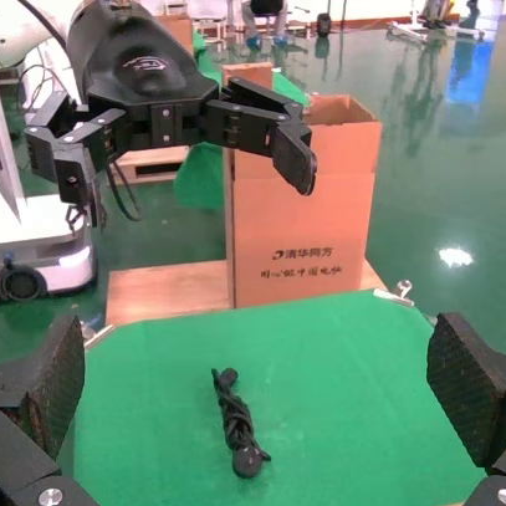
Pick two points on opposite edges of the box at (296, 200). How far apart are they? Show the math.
Physical size ~ 41.2 cm
Opposite edges: (229, 202), (370, 198)
Size in pixels = sqrt((370 - 229)**2 + (202 - 198)**2) = 141 px
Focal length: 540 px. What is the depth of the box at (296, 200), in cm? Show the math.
Depth = focal length * physical size / size in pixels = 540 * 41.2 / 141 = 157.8 cm
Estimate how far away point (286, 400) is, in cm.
79.0
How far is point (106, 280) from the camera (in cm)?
255.2
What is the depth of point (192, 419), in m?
0.767
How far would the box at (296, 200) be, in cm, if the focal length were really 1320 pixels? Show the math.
Depth = focal length * physical size / size in pixels = 1320 * 41.2 / 141 = 385.7 cm
